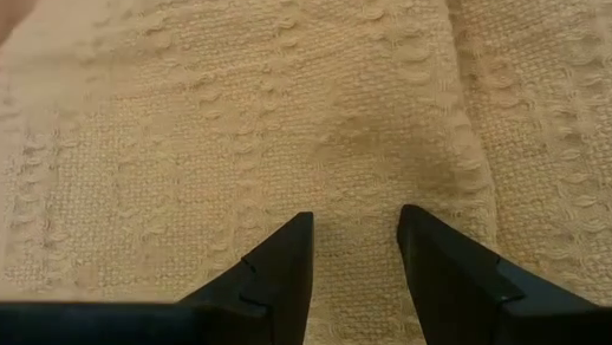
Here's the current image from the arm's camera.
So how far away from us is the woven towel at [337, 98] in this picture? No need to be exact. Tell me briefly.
About 12 cm.
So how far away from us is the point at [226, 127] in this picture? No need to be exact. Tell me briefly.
About 13 cm.
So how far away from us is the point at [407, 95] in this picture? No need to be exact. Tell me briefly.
About 11 cm.
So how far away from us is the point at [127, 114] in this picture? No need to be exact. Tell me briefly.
About 14 cm.
